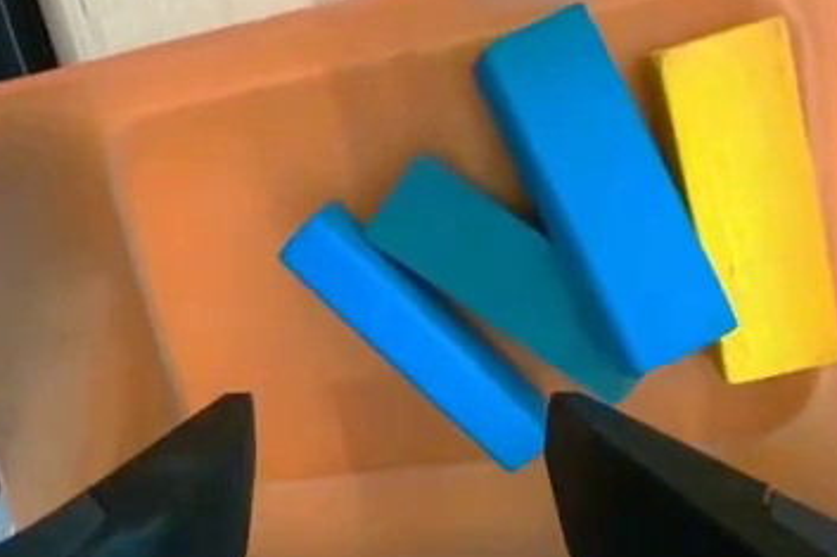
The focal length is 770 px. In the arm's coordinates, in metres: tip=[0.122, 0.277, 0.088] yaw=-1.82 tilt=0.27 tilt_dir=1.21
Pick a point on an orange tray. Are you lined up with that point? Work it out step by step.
Orange tray: at (179, 207)
Spot straight below the gripper: (470, 283)
Gap right in the picture ≈ -0.080 m
Gap up in the picture ≈ 0.010 m
Picture right, in the arm's axes = (cos(yaw), sin(yaw)) = (cos(-1.82), sin(-1.82)) = (-0.247, -0.969)
Picture up, in the arm's axes = (-sin(yaw), cos(yaw)) = (0.969, -0.247)
Move = gap right × picture right + gap up × picture up = -0.080 × (-0.247, -0.969) + 0.010 × (0.969, -0.247) = (0.029, 0.075) m
New position = tip + move = (0.122, 0.277) + (0.029, 0.075) = (0.151, 0.352) m
Length of the move = √(0.029² + 0.075²) = 0.080 m
Lined up (within 0.02 m)? 0.080 ≥ 0.02, so no
